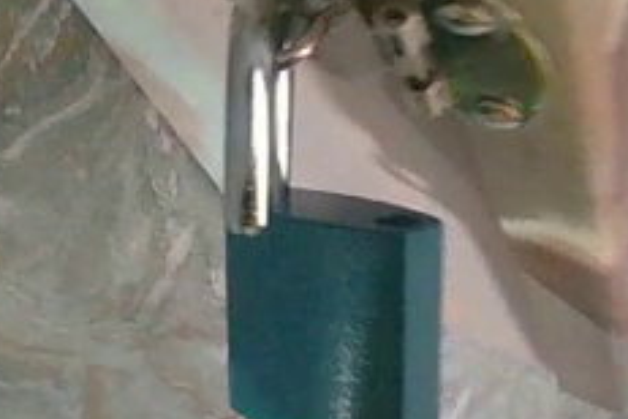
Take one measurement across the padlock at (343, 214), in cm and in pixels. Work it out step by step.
Physical span ≈ 1.9 cm
Opposite edges: (227, 214), (422, 214)
Span in pixels = 422 - 227 = 195 px
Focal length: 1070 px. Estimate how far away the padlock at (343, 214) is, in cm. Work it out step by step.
Depth = focal length · physical span / span in pixels = 1070 · 1.9 / 195 = 10.4 cm
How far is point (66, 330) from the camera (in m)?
0.180
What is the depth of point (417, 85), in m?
0.105
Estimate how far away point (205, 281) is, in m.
0.211
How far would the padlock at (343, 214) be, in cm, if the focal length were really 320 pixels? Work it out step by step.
Depth = focal length · physical span / span in pixels = 320 · 1.9 / 195 = 3.1 cm
